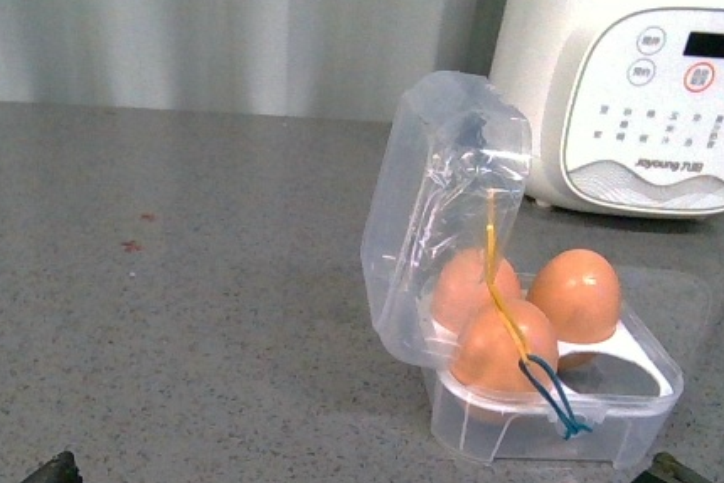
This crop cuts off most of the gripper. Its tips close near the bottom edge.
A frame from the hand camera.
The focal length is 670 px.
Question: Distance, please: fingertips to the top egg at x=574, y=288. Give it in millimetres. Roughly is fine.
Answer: ~230 mm

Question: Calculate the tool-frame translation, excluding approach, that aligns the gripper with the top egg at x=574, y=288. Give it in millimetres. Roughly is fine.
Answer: right 115 mm, then down 60 mm

